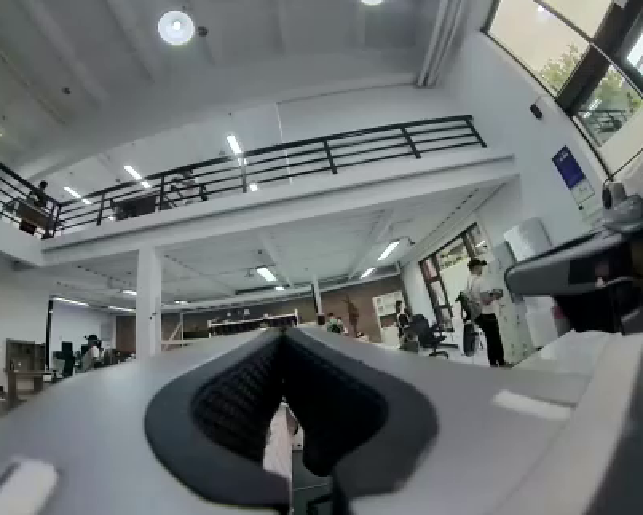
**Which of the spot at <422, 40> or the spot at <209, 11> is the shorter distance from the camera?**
The spot at <209, 11>.

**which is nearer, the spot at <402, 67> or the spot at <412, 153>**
The spot at <412, 153>.

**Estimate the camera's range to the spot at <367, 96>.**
About 3.95 m.

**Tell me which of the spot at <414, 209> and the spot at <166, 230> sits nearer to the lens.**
The spot at <166, 230>.

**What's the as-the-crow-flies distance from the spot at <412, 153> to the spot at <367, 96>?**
About 1.65 m.

